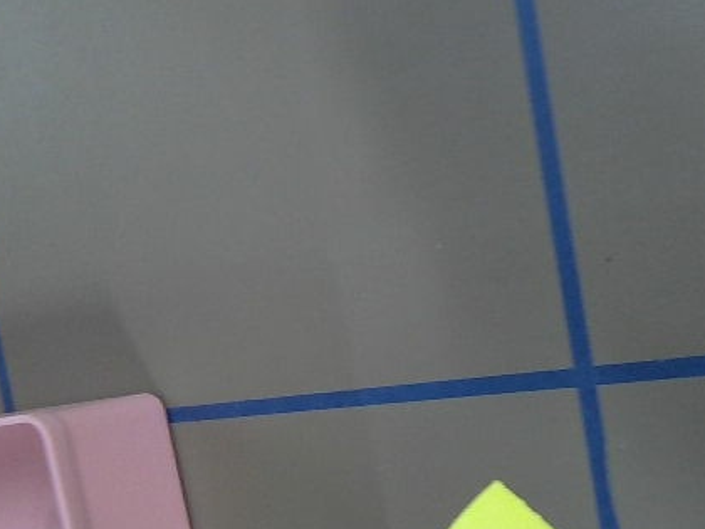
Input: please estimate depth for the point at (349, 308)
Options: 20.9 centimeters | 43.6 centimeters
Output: 43.6 centimeters
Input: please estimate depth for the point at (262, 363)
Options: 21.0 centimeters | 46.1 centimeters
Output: 46.1 centimeters
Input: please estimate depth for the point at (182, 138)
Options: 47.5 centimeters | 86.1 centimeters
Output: 47.5 centimeters
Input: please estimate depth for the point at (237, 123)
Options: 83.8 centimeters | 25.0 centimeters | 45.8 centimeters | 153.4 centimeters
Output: 45.8 centimeters
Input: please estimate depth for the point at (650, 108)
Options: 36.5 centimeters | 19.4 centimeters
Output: 36.5 centimeters
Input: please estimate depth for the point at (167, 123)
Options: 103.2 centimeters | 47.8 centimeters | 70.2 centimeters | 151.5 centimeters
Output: 47.8 centimeters
